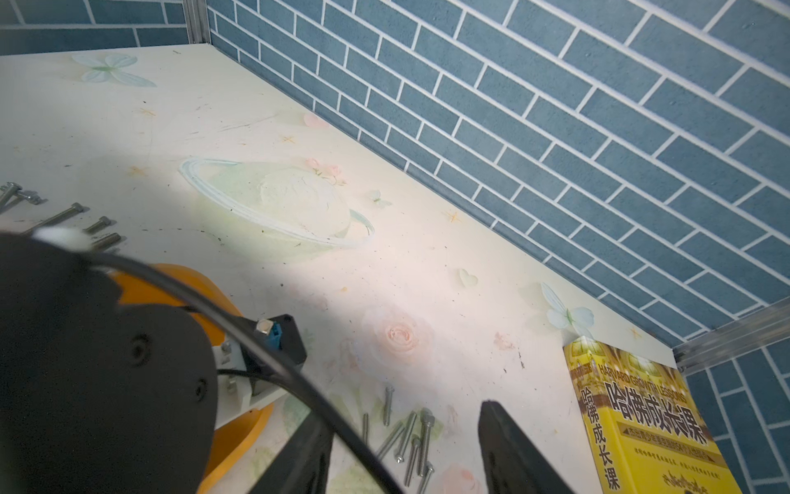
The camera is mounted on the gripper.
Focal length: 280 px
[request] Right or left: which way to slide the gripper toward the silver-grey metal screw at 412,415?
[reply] Should be right.
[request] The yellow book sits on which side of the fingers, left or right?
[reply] The yellow book? right.
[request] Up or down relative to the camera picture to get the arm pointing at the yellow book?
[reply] Down, as the camera sees it.
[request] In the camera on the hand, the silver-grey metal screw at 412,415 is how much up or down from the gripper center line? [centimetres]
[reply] Go 18.0 cm down.
